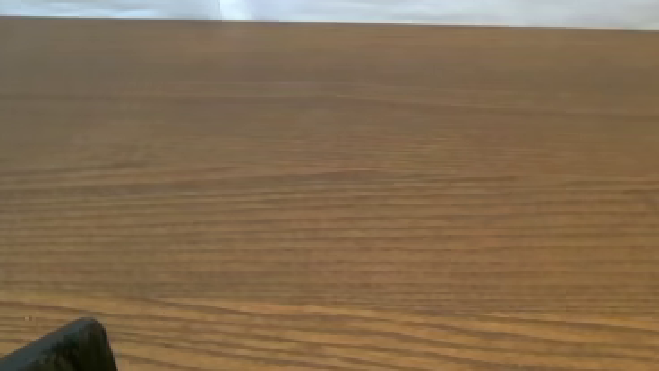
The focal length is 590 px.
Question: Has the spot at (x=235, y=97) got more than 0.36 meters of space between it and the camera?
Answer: yes

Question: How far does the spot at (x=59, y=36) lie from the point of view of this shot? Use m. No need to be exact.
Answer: roughly 0.63 meters

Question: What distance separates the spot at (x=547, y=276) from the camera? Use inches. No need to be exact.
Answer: roughly 13 inches

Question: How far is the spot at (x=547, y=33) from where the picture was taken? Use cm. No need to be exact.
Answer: roughly 58 centimeters

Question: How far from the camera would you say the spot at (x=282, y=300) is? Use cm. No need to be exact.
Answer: roughly 32 centimeters

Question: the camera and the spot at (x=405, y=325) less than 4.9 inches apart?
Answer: no

